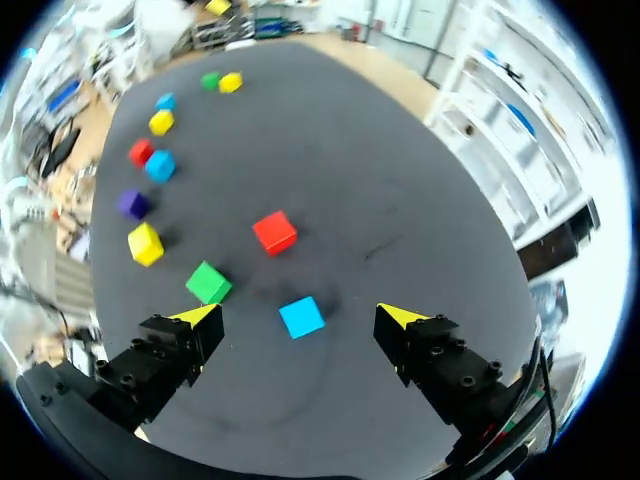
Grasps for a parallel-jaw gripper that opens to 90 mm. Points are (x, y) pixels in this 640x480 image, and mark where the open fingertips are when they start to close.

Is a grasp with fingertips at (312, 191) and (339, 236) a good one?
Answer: No

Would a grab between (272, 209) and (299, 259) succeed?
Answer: Yes

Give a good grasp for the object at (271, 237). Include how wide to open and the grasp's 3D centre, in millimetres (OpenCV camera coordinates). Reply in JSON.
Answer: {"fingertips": [[253, 251], [296, 226]], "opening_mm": 54, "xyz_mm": [-33, 6, 224]}

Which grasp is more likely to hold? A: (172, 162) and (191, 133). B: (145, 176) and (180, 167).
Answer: B

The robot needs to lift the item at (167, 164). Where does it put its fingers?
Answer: [[145, 172], [180, 171]]

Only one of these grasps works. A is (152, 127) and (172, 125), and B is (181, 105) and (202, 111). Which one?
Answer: A

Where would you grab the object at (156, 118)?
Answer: [[149, 126], [178, 124]]

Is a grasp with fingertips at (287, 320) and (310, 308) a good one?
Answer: No

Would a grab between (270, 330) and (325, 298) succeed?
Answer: Yes

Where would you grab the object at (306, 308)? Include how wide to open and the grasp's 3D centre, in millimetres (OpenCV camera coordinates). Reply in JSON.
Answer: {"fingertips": [[275, 328], [324, 306]], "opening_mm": 52, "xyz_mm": [-6, 82, 193]}

